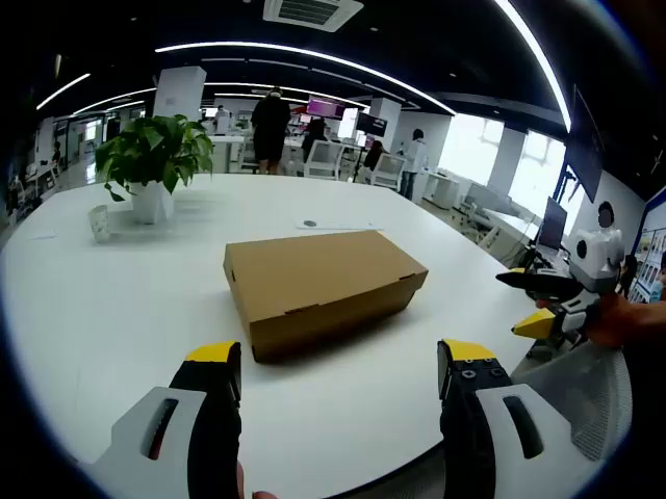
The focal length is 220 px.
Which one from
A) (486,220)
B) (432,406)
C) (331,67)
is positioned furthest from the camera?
(331,67)

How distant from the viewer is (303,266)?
0.30 metres

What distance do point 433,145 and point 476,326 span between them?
6276 mm

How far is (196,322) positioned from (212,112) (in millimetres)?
6542

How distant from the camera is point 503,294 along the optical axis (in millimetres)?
512

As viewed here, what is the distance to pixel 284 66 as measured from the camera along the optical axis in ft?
12.84

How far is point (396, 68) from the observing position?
11.708 ft

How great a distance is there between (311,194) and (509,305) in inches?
32.44

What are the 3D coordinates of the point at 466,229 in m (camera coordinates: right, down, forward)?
(2.373, -0.345, 3.667)

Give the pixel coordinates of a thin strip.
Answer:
[333, 227]

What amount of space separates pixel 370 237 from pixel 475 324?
29.6 centimetres

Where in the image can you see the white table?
(124, 312)

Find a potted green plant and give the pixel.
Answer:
(155, 156)

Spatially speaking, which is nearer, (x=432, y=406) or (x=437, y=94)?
(x=432, y=406)

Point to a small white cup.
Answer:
(100,222)

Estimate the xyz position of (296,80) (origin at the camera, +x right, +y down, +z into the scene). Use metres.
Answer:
(-1.273, -4.741, 4.835)

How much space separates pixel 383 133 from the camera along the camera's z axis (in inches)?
149.22

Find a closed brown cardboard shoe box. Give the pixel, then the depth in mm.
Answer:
(321, 286), 270 mm

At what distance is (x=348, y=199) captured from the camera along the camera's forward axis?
0.95m

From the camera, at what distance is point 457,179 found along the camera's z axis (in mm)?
4691

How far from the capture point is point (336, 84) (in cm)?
516.6

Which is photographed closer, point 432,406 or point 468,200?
point 432,406
